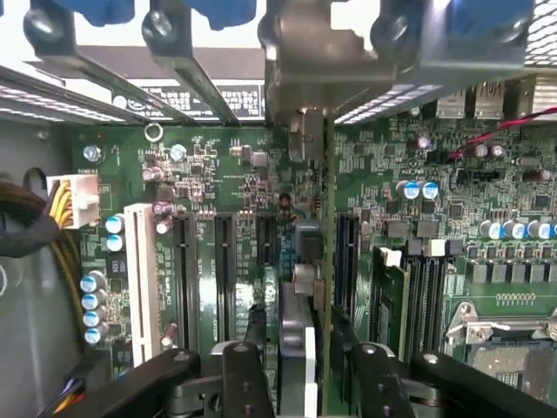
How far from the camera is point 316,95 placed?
8.4 centimetres

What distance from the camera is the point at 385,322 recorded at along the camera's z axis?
0.547ft

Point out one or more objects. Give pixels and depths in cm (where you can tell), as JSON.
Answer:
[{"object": "motherboard", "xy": [218, 174], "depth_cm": 16.9}, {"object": "gpu", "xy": [329, 260]}]

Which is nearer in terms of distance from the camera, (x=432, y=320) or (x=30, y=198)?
(x=30, y=198)

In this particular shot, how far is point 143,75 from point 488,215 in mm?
188

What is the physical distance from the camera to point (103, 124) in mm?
163

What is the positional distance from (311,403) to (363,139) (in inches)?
4.69

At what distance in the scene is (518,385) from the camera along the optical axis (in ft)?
0.623

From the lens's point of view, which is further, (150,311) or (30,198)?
(150,311)

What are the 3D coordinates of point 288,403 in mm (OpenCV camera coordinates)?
(3, 61, 109)

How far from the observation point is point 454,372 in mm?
90

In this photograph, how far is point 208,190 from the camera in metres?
0.170

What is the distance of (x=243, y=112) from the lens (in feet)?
0.551

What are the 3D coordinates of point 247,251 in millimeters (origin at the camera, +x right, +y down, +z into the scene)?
(-15, 19, 175)

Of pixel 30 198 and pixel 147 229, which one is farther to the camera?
pixel 147 229

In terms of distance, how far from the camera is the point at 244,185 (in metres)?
0.171

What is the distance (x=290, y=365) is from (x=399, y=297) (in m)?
0.068

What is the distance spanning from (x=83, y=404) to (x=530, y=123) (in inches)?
7.52
